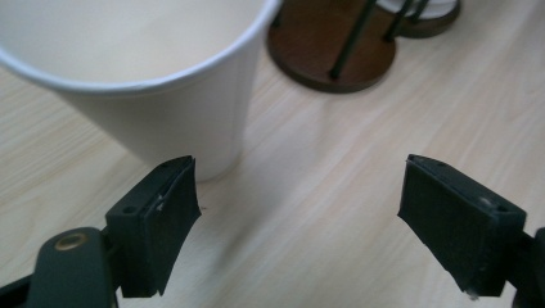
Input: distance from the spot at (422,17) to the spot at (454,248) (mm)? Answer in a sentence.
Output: My estimate is 237mm.
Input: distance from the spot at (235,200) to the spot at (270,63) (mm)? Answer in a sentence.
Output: My estimate is 111mm.
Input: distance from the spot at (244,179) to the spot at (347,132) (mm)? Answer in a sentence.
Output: My estimate is 79mm.
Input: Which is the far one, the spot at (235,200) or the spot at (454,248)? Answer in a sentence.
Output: It would be the spot at (235,200).
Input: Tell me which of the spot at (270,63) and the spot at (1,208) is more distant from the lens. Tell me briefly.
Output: Farther: the spot at (270,63)
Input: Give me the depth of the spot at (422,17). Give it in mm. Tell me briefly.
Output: Somewhere near 236mm.
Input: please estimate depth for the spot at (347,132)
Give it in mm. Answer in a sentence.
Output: The camera is 196mm from the spot at (347,132).
